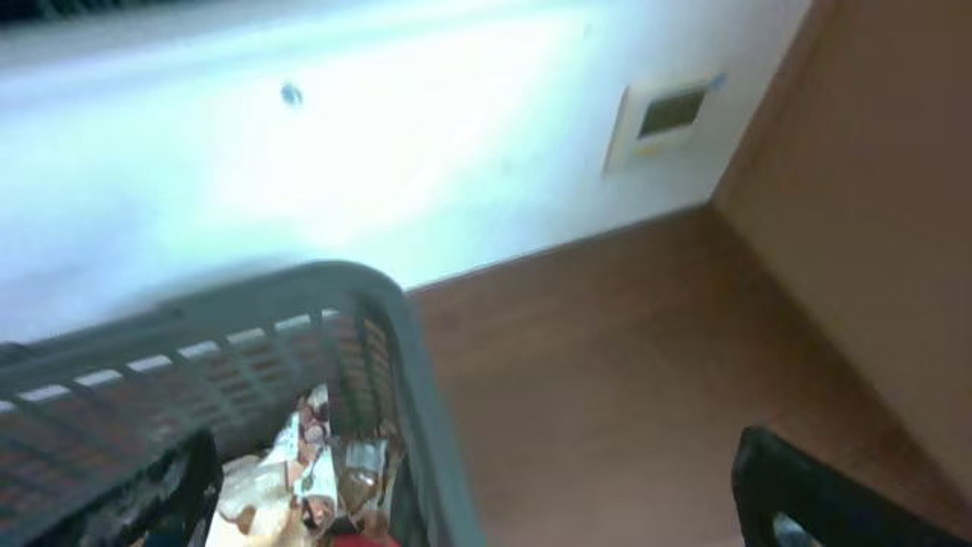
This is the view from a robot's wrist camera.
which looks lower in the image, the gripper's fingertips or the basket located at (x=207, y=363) The gripper's fingertips.
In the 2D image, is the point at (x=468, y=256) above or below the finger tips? Above.
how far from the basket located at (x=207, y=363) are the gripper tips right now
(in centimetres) 38.9 centimetres.
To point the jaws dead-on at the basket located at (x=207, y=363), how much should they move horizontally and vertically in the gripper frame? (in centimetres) Left by 23.0 centimetres; down by 16.8 centimetres.
